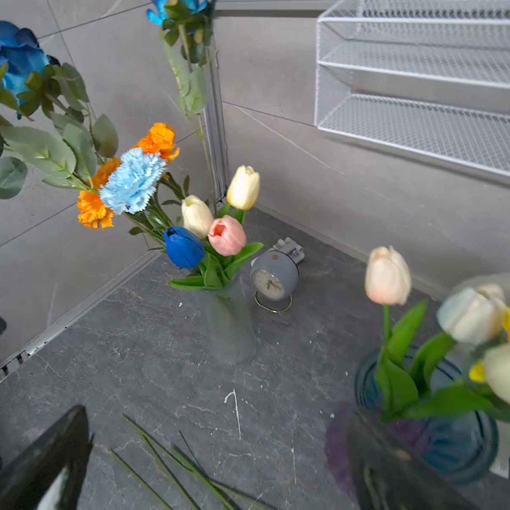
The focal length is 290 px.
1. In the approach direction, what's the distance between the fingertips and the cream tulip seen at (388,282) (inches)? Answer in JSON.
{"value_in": 5.2}
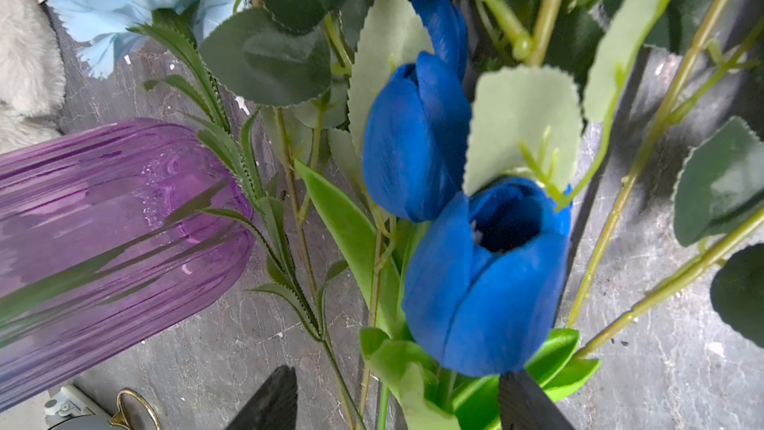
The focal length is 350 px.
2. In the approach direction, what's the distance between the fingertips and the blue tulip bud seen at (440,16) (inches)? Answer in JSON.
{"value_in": 2.3}
